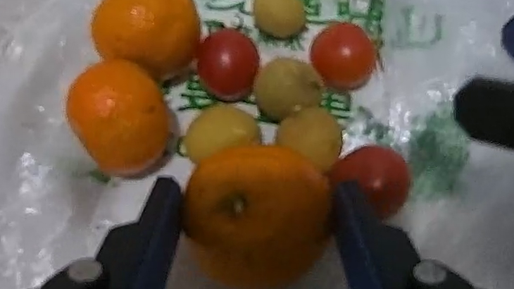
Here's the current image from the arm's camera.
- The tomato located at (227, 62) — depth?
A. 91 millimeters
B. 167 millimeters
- B
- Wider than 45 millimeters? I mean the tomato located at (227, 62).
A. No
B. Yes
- A
